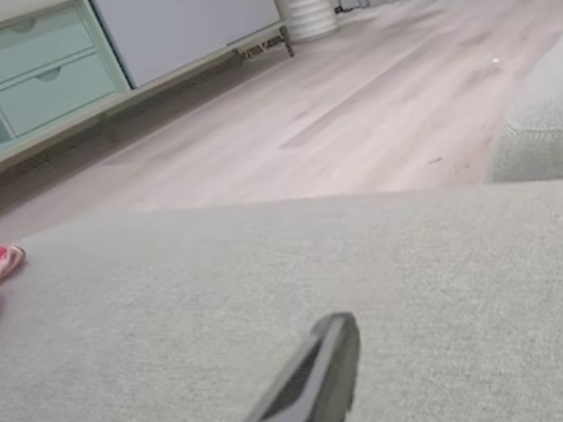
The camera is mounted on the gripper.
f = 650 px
Does the spot at pixel column 423, row 143 lie farther from the camera than the spot at pixel column 136, row 325? Yep.
Does the spot at pixel column 431, row 69 lie farther from the camera than the spot at pixel column 293, row 60? Nope.
Does the spot at pixel column 410, row 92 lie farther from the camera than the spot at pixel column 16, row 264? Yep.
At what distance from the camera does the spot at pixel column 202, row 60 appear? Report lengths in m. Roughly 2.80 m.
Work out how far the spot at pixel column 293, row 60 is from the spot at pixel column 16, row 264. Report lengths in m. Roughly 2.77 m.
